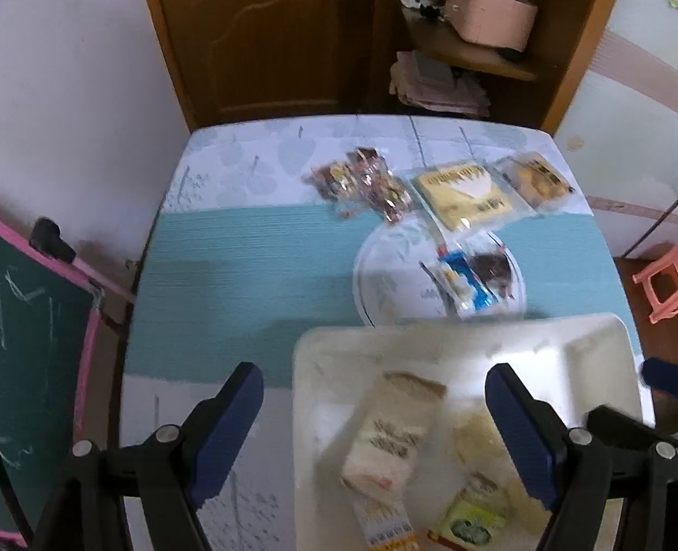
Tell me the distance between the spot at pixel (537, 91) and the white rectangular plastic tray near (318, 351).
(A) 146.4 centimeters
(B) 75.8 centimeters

B

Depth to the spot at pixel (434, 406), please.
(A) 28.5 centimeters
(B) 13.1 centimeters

A

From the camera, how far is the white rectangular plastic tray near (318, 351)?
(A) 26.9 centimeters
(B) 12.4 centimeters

A

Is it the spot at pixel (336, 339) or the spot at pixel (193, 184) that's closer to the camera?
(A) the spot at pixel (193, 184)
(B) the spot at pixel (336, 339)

B

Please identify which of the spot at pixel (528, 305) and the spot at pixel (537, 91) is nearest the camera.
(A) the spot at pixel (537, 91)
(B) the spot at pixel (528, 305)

B

